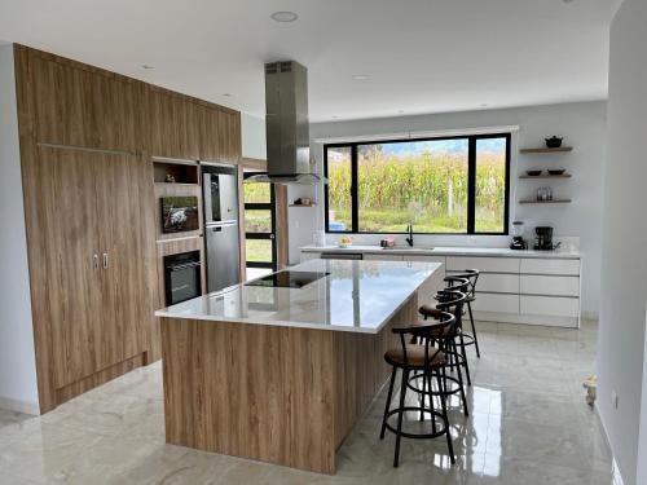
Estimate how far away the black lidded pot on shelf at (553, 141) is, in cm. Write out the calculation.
Endpoints: (544, 142), (562, 142)
Real span ≈ 22.9 cm
Span in the image = 562 - 544 = 18 px
Focal length ≈ 480 px
Distance = focal length * real span / span in the image = 480 * 22.9 / 18 = 610.7 cm
